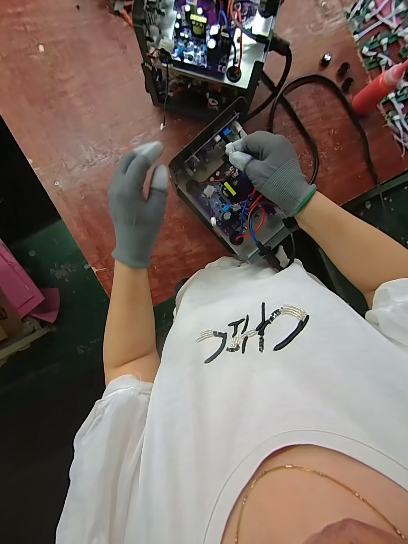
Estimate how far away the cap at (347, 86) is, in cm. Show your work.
Edge pixels: (351, 77), (343, 93)
Actual size: about 4.1 cm
Size in pixels = sqrt((351 - 343)^2 + (93 - 77)^2) = 18 px
Focal length: about 220 px
Depth = focal length * actual size / size in pixels = 220 * 4.1 / 18 = 50.1 cm
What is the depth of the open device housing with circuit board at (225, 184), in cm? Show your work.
Edge pixels: (200, 131), (289, 237)
Actual size: about 23.9 cm
Size in pixels = sqrt((289 - 200)^2 + (237 - 131)^2) = 138 px
Depth = focal length * actual size / size in pixels = 220 * 23.9 / 138 = 38.1 cm
